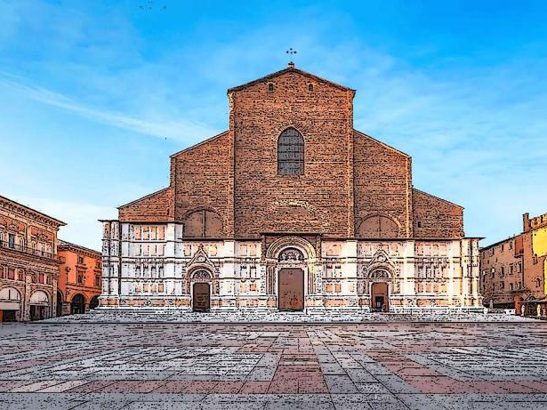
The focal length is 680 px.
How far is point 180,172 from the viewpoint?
48.0 meters

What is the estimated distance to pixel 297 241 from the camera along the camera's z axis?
4707 cm

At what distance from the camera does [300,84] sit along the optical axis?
4991 cm

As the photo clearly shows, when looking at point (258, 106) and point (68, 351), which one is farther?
point (258, 106)

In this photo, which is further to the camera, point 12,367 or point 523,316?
point 523,316

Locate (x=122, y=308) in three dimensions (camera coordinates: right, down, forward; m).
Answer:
(-10.14, 6.92, 45.81)

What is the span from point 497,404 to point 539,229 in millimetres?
55261

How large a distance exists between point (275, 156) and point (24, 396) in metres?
40.4

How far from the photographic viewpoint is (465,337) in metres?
22.7

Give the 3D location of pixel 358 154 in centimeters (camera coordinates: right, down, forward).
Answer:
(615, -365, 4878)

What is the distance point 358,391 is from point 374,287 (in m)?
39.2

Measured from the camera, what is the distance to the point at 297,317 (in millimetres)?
42477

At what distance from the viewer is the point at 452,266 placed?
155ft

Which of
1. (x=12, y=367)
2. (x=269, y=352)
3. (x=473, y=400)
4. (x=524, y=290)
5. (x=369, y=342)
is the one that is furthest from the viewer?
(x=524, y=290)

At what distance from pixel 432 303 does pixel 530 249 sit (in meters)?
18.8

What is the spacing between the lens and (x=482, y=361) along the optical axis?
13.1m

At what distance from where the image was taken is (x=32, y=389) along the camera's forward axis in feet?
30.2

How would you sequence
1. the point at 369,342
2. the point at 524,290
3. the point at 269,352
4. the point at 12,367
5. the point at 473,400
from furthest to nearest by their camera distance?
the point at 524,290
the point at 369,342
the point at 269,352
the point at 12,367
the point at 473,400

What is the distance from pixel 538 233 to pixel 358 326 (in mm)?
32465

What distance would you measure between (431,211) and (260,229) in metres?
12.3

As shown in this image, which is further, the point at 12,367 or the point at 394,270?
the point at 394,270

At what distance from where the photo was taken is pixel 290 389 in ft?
30.6

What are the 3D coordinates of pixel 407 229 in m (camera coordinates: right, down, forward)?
(9.44, 1.69, 47.51)
